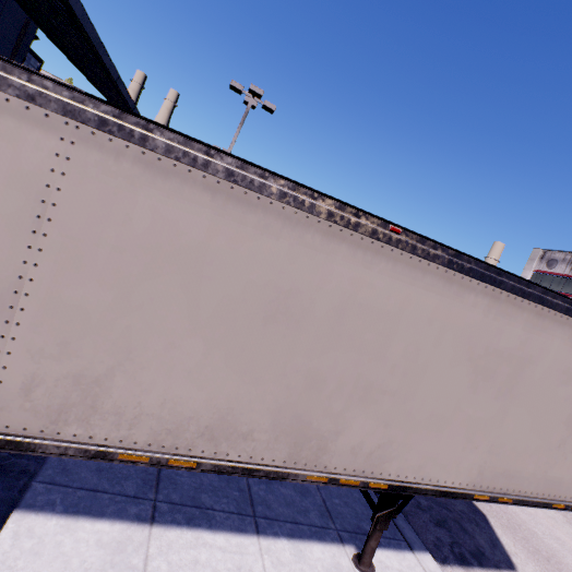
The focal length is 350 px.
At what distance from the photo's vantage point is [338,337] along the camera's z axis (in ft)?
11.6

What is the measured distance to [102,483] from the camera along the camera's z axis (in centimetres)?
411

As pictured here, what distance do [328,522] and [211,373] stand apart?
3.32 metres

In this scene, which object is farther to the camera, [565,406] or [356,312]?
[565,406]

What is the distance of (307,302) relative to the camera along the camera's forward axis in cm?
337

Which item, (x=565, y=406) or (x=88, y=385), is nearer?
(x=88, y=385)

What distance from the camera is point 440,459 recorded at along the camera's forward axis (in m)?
4.18

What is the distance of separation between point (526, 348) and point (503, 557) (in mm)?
4947

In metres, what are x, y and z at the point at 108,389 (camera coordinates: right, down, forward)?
(-1.49, 0.87, 3.07)

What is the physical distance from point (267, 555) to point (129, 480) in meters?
1.82

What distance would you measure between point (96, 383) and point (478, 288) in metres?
3.93

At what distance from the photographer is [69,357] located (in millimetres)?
2948

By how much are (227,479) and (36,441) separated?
2751mm

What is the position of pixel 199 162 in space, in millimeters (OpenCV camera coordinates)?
(-705, -1021, 2877)

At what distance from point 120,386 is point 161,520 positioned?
6.19ft

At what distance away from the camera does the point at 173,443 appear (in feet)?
10.9

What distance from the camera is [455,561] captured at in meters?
5.77

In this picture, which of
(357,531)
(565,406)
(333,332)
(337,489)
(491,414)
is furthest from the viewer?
(337,489)

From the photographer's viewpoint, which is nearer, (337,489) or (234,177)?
(234,177)

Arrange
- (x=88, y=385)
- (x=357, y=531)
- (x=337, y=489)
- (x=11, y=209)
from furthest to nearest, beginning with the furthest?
(x=337, y=489) → (x=357, y=531) → (x=88, y=385) → (x=11, y=209)

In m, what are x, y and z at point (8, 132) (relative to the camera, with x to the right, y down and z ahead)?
(-1.96, -1.09, 2.55)

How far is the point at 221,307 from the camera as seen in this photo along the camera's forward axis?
3.17 metres

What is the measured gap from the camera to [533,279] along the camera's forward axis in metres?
35.0
